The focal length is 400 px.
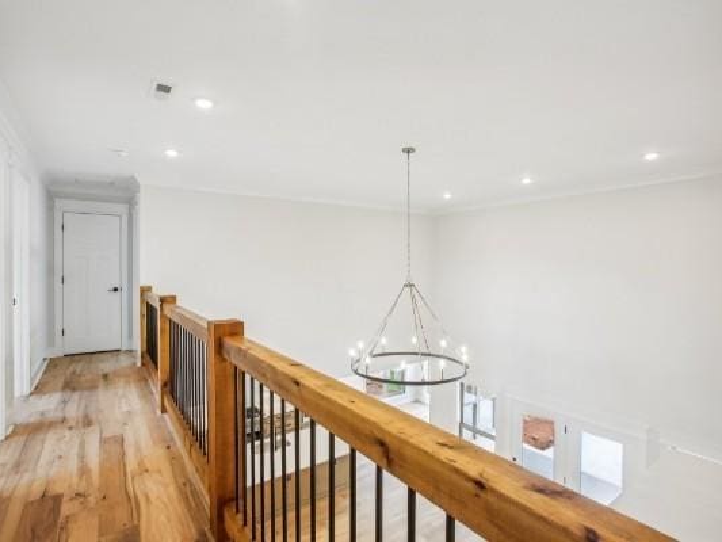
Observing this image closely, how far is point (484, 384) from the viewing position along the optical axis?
6851mm

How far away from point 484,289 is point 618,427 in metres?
2.70

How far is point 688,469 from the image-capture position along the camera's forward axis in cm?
446

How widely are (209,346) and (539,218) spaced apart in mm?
5549

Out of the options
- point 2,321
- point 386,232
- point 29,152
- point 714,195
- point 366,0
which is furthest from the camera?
point 386,232

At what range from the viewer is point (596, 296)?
17.7ft

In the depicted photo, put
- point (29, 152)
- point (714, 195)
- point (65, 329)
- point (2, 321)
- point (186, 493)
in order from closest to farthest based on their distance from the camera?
point (186, 493)
point (2, 321)
point (29, 152)
point (714, 195)
point (65, 329)

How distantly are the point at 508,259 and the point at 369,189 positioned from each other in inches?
103

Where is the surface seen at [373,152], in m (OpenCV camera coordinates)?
(0.11, -1.15, 3.86)

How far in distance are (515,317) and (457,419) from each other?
2.61 meters

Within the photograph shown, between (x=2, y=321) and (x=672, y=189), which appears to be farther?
(x=672, y=189)

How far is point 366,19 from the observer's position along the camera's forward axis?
5.95 feet

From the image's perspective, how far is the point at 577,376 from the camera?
5.57m

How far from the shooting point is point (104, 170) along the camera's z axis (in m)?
4.51

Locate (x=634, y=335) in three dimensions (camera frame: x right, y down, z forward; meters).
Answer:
(3.39, 0.80, 5.01)

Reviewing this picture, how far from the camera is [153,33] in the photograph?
6.22 ft

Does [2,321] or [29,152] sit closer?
[2,321]

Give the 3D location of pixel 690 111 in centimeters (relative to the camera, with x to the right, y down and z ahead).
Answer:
(232, -112, 286)

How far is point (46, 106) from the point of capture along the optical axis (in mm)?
2754

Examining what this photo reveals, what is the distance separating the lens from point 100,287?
573 centimetres

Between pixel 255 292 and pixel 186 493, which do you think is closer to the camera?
pixel 186 493

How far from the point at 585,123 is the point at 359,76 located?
6.22 ft

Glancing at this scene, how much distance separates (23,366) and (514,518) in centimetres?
445
